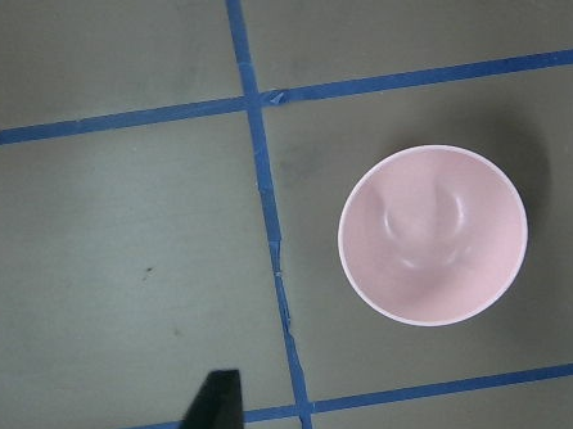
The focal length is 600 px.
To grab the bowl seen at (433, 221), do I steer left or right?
right
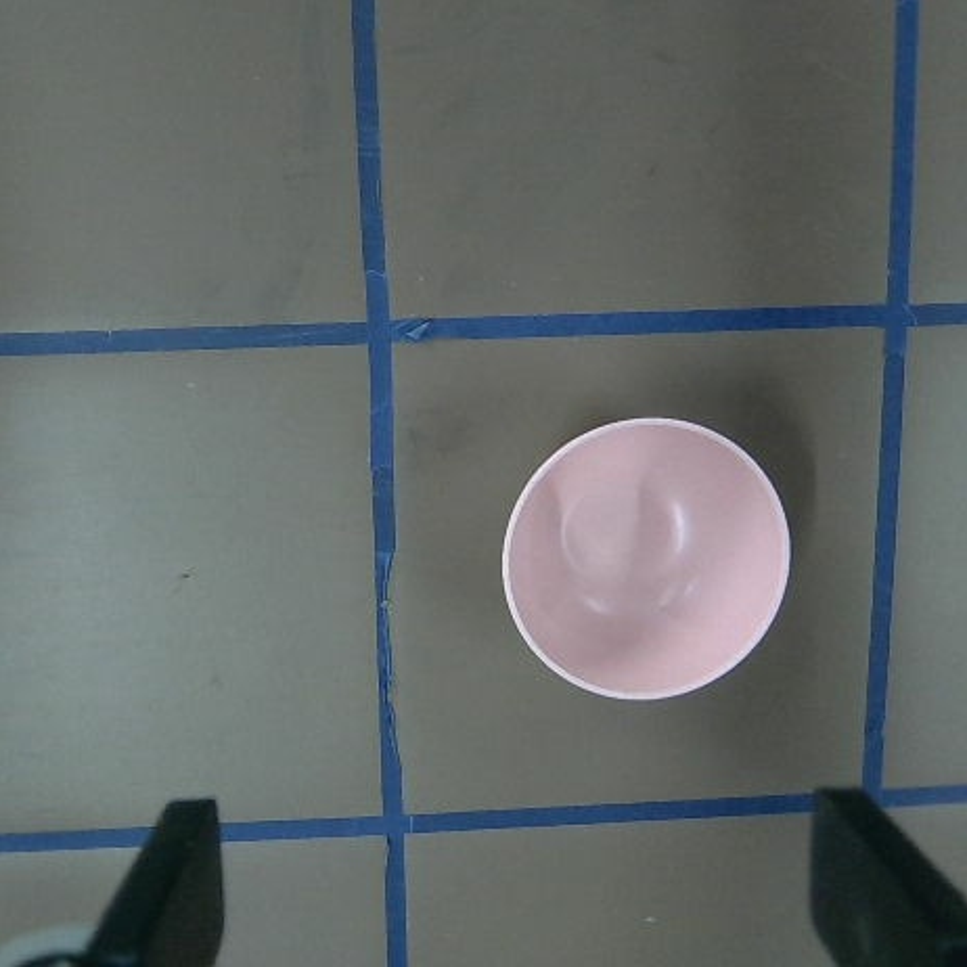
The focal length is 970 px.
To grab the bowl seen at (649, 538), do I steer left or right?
right
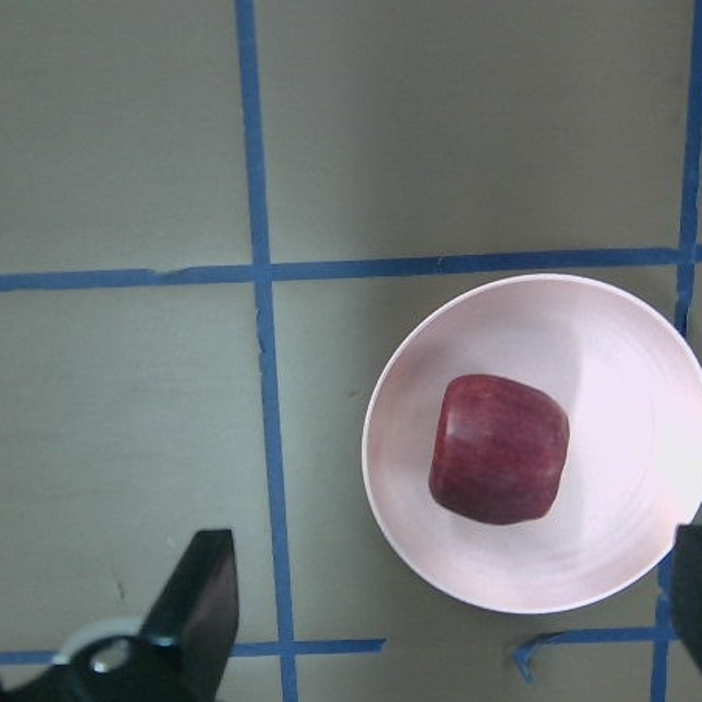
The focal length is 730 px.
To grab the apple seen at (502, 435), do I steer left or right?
right
